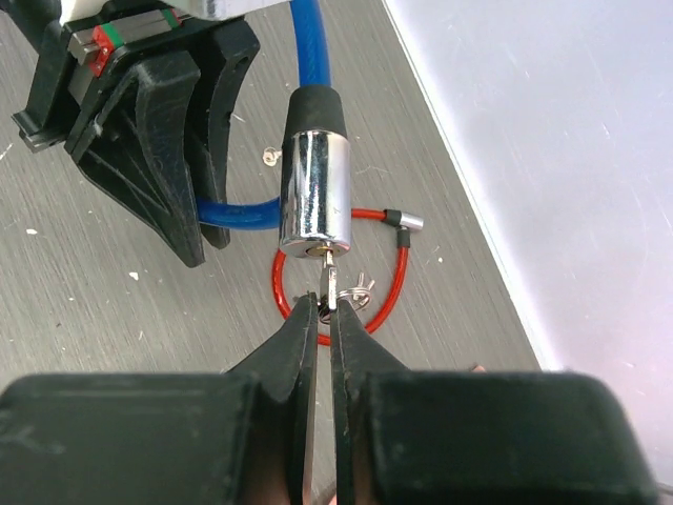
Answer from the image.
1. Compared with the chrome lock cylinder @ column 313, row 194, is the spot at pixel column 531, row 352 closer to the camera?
no
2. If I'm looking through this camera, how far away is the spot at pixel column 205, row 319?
about 47.0 cm
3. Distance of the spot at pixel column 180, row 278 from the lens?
about 46.8 cm
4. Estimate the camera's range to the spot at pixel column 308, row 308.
about 13.0 cm
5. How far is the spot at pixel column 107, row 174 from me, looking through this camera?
about 20.6 cm
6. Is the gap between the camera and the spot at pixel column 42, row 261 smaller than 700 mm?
yes
